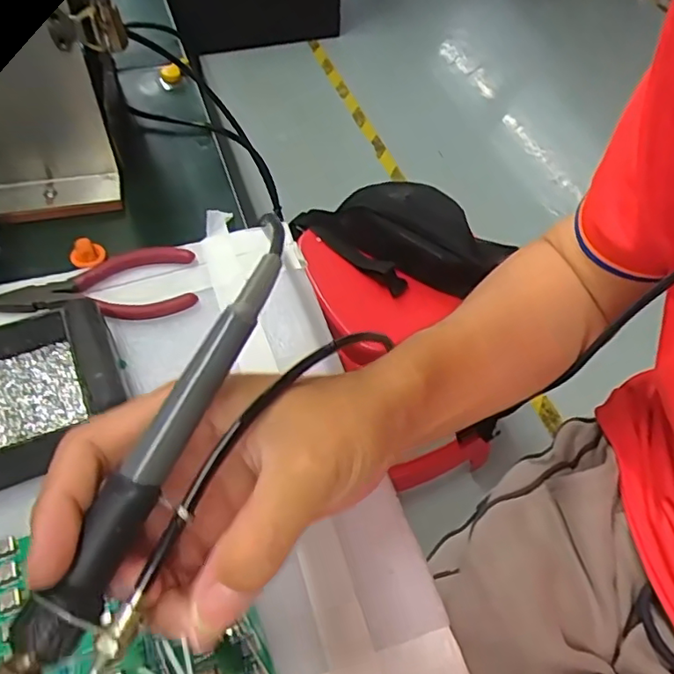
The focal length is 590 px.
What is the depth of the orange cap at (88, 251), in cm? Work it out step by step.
Endpoints: (69, 253), (107, 254)
Actual size: about 2.3 cm
Apparent size = sqrt((107 - 69)^2 + (254 - 253)^2) = 38 px
Depth = focal length * actual size / apparent size = 590 * 2.3 / 38 = 35.7 cm
